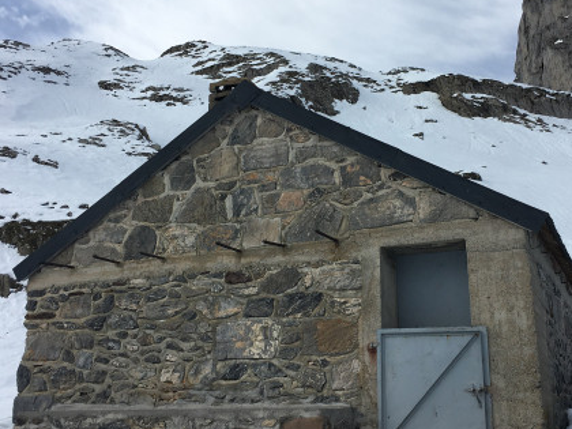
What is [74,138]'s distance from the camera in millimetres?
37122

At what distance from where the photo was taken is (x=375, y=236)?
20.7 feet

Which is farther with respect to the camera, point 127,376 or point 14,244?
point 14,244

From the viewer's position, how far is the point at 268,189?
7.01m

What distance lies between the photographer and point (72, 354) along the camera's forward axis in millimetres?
7515

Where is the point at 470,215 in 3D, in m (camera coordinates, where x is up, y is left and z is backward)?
(-0.01, -1.88, -5.90)

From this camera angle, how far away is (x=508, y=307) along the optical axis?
558cm

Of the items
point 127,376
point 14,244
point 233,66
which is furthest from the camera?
point 233,66

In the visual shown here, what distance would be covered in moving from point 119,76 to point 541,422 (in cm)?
6561

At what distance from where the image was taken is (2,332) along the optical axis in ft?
54.2

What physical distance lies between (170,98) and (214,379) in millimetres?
52093

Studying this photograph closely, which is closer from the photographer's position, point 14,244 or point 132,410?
point 132,410

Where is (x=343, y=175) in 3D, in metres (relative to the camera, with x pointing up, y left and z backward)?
(0.45, -0.65, -6.59)

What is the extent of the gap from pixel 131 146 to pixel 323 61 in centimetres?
3594

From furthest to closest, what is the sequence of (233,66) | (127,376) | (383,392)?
1. (233,66)
2. (127,376)
3. (383,392)

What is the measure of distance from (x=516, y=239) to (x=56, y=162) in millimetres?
28736

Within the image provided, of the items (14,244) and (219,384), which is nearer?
(219,384)

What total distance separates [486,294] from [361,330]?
132 cm

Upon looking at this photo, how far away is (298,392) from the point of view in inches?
244

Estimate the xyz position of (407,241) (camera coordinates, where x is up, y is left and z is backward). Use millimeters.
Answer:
(-283, -1273, -6111)

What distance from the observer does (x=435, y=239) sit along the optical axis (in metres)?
6.00

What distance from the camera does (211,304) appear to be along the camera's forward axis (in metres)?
6.90

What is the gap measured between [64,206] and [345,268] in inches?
780
